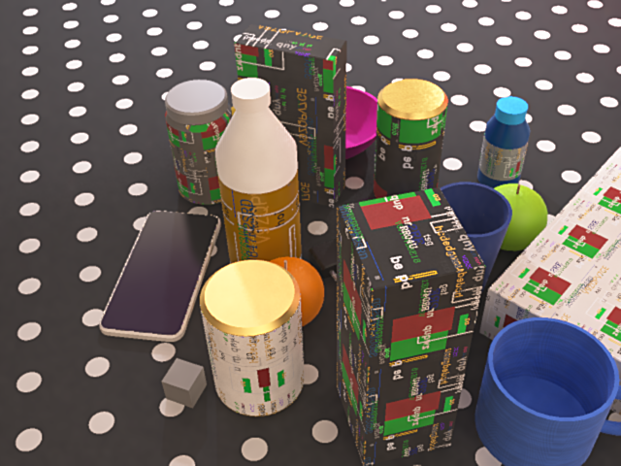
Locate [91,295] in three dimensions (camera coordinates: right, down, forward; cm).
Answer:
(-20.4, 5.8, 70.1)

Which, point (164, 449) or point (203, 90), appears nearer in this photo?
point (164, 449)

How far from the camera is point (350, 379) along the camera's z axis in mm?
551

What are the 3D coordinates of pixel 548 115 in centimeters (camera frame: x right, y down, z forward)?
(28.2, -14.0, 89.2)

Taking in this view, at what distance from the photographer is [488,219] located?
0.673m

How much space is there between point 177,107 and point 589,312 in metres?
0.410

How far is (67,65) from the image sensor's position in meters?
0.998

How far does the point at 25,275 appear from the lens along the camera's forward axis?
0.722 meters

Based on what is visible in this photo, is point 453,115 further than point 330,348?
Yes

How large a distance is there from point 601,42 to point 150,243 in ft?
2.182

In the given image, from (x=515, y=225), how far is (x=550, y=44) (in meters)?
0.424

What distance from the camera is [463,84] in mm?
942

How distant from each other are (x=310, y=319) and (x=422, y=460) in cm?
15.1

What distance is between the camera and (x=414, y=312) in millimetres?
455

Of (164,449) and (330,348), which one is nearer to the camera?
(164,449)

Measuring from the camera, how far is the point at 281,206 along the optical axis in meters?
0.639

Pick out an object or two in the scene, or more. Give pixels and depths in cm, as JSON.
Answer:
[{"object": "can", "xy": [408, 137], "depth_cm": 70.4}, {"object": "block", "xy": [184, 382], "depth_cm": 59.9}]

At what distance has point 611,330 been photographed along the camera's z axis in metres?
0.584
